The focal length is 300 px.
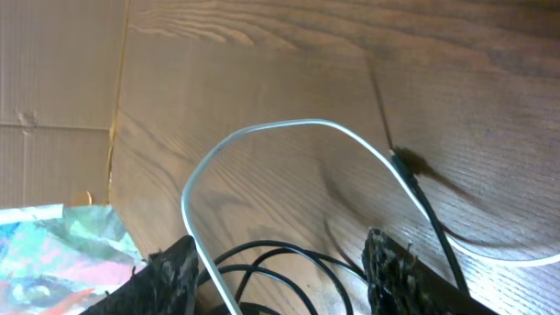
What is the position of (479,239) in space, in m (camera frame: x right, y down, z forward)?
(0.126, 0.052, 0.190)

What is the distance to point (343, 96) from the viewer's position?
26.3 cm

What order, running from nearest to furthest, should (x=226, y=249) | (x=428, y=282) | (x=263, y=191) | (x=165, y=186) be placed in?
1. (x=428, y=282)
2. (x=263, y=191)
3. (x=226, y=249)
4. (x=165, y=186)

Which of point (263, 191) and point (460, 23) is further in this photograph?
point (263, 191)

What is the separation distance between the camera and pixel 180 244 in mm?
92

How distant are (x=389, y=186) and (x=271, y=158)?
137 millimetres

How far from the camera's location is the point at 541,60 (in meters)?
0.169

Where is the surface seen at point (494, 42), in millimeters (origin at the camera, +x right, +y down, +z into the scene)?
(132, -71, 184)

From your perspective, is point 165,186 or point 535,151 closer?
point 535,151

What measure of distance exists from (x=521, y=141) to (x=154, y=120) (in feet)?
1.815

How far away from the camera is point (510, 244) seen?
179mm

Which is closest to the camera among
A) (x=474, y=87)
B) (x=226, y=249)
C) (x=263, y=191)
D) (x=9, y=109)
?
(x=474, y=87)

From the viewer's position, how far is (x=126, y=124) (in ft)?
2.254

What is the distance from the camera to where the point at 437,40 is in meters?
0.207

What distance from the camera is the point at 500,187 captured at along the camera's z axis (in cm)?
18.2

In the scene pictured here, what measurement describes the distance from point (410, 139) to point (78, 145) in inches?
30.73

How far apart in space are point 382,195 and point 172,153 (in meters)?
0.384

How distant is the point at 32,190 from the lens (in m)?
0.693

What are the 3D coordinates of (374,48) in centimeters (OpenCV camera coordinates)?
(7.6, -8.8, 24.1)

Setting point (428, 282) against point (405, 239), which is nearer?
point (428, 282)

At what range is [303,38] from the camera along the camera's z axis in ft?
0.968

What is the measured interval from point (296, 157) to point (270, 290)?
6.08 inches

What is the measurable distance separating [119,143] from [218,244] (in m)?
0.475
